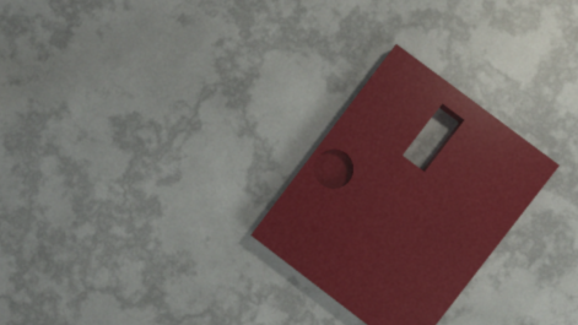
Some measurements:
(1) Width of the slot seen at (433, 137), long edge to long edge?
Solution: 0.024 m
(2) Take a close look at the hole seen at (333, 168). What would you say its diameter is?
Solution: 0.035 m
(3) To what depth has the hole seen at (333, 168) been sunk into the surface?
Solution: 0.007 m
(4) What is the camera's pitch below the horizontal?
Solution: 86°
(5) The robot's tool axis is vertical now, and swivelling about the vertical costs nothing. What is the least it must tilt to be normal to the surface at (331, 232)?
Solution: 0°
